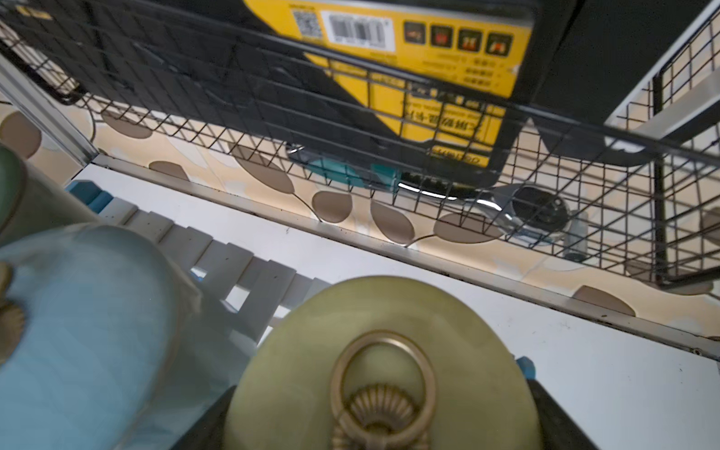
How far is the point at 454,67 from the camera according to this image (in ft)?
0.281

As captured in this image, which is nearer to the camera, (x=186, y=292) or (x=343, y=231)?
(x=186, y=292)

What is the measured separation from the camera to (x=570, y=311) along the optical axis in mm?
455

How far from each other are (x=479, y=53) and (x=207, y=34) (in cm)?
9.1

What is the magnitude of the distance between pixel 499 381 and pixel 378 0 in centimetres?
9.5

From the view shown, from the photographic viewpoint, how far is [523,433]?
7.0 centimetres

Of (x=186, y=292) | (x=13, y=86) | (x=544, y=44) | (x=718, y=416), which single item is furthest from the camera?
(x=13, y=86)

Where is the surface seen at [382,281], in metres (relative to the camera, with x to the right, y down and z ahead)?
(0.007, 0.015, 0.087)

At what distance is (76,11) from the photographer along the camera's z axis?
125mm

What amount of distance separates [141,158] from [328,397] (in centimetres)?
60.4

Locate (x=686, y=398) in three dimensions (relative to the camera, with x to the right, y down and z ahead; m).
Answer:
(0.434, 0.215, 0.378)

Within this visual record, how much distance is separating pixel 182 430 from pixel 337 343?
5.8cm

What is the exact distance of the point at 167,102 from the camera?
0.544 feet

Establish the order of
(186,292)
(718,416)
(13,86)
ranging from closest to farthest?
(186,292)
(718,416)
(13,86)

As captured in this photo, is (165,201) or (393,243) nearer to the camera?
(393,243)

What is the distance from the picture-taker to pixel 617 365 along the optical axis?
40.2 cm

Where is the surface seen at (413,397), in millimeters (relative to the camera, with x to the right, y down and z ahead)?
(13, 39, 73)

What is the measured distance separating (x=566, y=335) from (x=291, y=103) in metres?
0.485

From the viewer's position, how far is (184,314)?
3.81 inches

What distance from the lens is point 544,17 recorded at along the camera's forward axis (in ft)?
0.229

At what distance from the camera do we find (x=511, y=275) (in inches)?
17.84

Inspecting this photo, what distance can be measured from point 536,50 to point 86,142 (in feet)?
2.339
